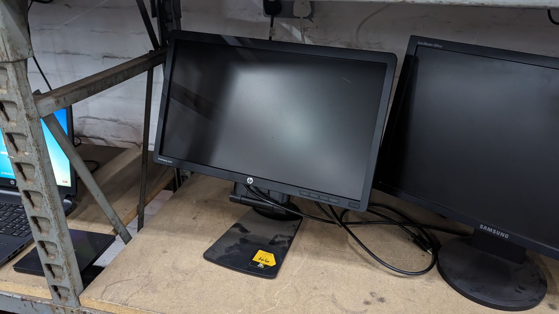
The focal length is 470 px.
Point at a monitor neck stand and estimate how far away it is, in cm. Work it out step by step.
Pixel: (491, 272)
Opposite edges: (439, 251), (545, 293)
Size in pixels = sqrt((545 - 439)^2 + (293 - 251)^2) = 114 px
Real size ≈ 22.3 cm
Distance = focal length * real size / size in pixels = 470 * 22.3 / 114 = 91.9 cm
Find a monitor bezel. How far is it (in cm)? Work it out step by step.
Pixel: (295, 50)
Opposite edges: (161, 94), (383, 127)
Size in pixels = sqrt((383 - 161)^2 + (127 - 94)^2) = 224 px
Real size ≈ 45.4 cm
Distance = focal length * real size / size in pixels = 470 * 45.4 / 224 = 95.3 cm
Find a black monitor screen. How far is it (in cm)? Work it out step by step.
Pixel: (274, 114)
Opposite edges: (170, 97), (373, 132)
Size in pixels = sqrt((373 - 170)^2 + (132 - 97)^2) = 206 px
Real size ≈ 42.4 cm
Distance = focal length * real size / size in pixels = 470 * 42.4 / 206 = 96.7 cm
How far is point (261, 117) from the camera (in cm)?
97.2
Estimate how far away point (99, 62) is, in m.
1.403
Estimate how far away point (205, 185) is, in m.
1.225
